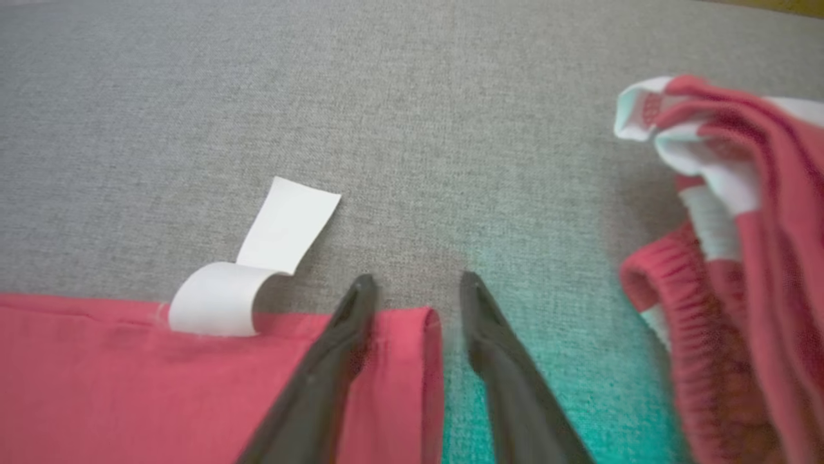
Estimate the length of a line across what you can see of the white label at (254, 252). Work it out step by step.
Actual span: about 5.6 cm
Edges: (202, 334), (298, 184)
Apparent span = sqrt((298 - 202)^2 + (334 - 184)^2) = 178 px
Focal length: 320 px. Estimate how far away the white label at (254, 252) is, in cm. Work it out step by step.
Depth = focal length * actual span / apparent span = 320 * 5.6 / 178 = 10.1 cm
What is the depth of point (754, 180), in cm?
5.8
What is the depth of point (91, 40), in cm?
15.6
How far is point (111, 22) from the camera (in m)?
0.162
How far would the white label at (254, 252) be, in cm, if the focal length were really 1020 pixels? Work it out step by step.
Depth = focal length * actual span / apparent span = 1020 * 5.6 / 178 = 32.1 cm
